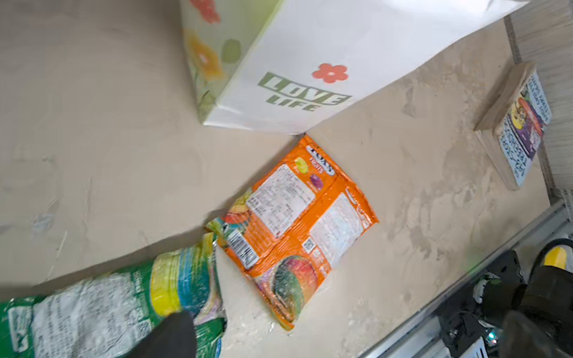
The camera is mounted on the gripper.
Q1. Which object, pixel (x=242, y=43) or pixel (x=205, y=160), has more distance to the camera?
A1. pixel (x=205, y=160)

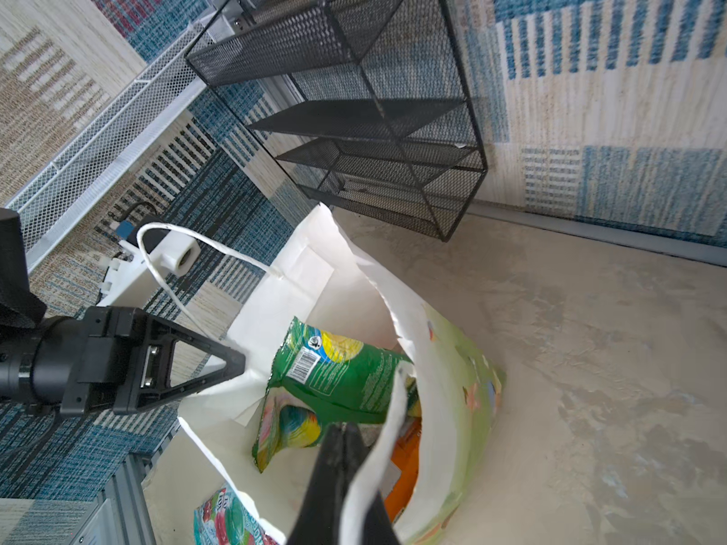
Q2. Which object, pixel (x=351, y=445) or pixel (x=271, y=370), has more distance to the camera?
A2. pixel (x=271, y=370)

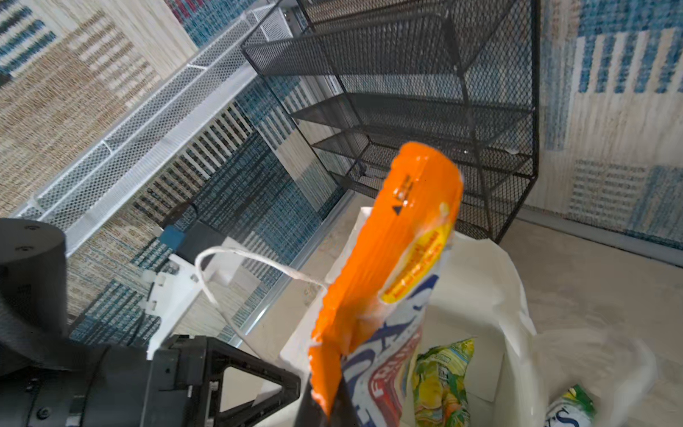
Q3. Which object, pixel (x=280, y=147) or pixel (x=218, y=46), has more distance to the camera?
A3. pixel (x=280, y=147)

